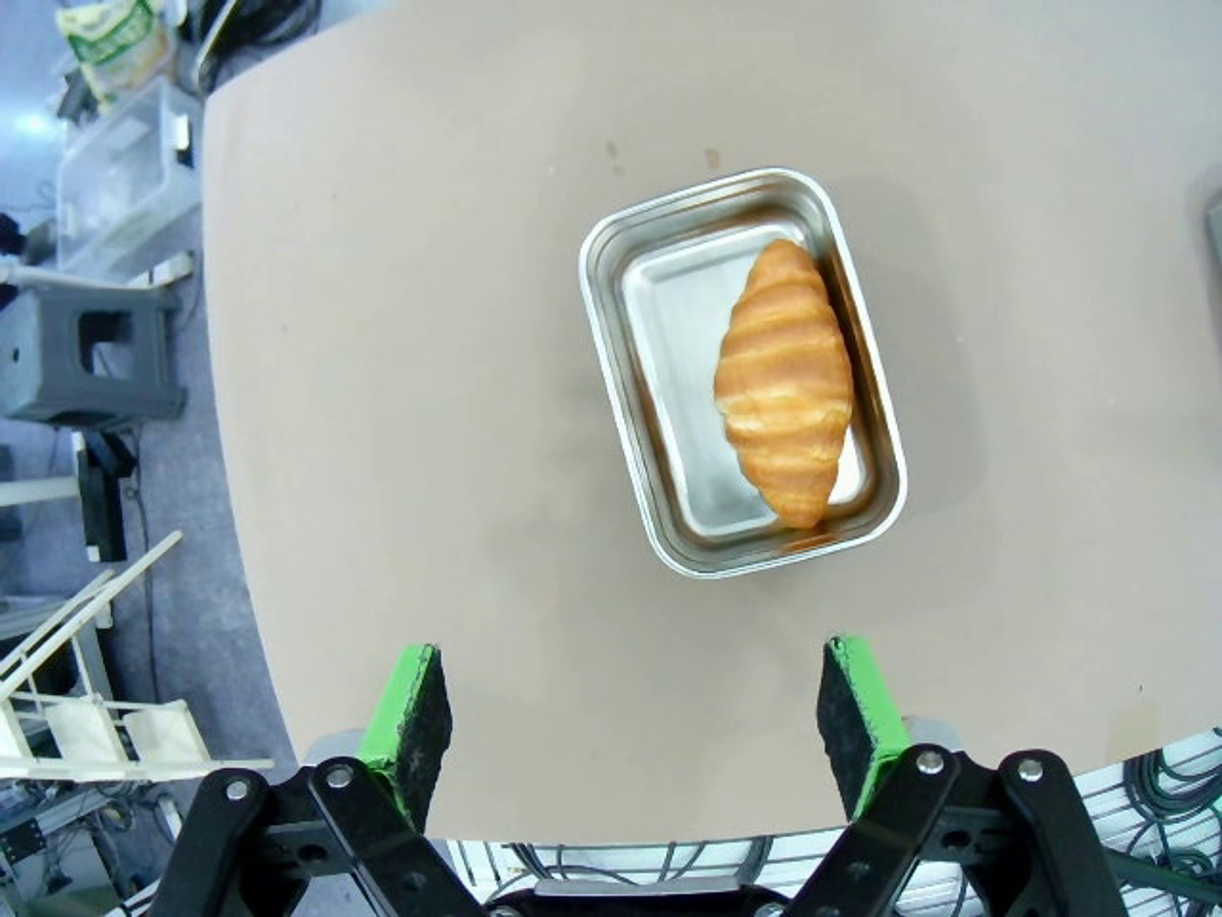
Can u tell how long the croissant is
About 14.7 cm.
